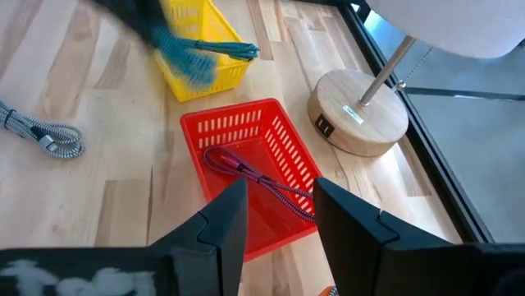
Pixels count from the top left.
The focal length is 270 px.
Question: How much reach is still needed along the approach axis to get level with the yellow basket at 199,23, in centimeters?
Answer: 37.1 centimeters

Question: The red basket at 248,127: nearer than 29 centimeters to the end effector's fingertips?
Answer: yes

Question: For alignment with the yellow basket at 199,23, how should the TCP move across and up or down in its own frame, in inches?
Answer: left: 4.3 inches / up: 3.6 inches

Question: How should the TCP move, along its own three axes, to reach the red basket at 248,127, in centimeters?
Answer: left: 2.5 centimeters / down: 3.4 centimeters / forward: 20.9 centimeters

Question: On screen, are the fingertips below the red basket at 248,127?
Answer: yes

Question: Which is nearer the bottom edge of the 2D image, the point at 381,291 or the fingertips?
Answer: the point at 381,291

